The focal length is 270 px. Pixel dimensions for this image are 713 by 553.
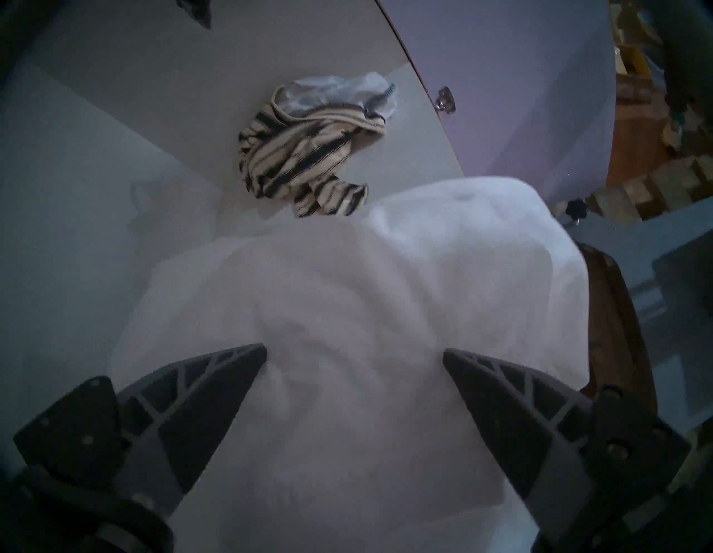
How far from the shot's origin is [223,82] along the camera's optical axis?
0.445 m

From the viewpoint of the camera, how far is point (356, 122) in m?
0.376

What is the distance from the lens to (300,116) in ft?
1.292

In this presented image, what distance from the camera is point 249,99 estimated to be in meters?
0.483

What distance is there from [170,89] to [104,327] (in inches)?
17.35

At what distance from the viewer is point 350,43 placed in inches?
16.34

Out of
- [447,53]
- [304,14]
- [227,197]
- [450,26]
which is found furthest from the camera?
[227,197]

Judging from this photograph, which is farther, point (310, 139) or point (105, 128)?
point (105, 128)

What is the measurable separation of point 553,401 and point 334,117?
0.412 meters

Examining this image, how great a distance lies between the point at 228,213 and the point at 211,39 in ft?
1.137

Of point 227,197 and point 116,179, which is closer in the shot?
point 116,179

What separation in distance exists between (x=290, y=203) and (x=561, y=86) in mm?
690

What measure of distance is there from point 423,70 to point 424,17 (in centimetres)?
9.8

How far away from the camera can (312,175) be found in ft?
1.358

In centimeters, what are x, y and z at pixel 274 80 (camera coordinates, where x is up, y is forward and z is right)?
(36.0, 46.0, -14.8)

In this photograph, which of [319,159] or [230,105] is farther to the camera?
[230,105]

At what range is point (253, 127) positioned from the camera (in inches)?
17.73

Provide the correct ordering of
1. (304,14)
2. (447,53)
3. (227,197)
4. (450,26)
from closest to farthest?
(304,14), (450,26), (447,53), (227,197)

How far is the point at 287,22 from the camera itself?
14.75 inches

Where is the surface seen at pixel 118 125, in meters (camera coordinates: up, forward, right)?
(0.309, 0.454, -0.487)

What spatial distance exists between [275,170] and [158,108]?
0.299 m

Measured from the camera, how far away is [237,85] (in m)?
0.456

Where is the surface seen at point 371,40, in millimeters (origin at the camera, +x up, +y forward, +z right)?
(403, 414, 30)
